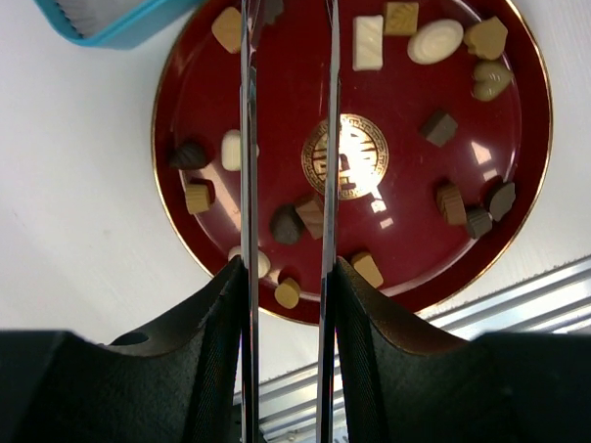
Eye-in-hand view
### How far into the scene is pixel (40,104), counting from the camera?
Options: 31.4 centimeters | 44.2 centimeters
31.4 centimeters

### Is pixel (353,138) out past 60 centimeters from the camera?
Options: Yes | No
No

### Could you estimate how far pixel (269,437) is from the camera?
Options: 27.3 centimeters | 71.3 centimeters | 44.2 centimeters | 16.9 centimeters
44.2 centimeters

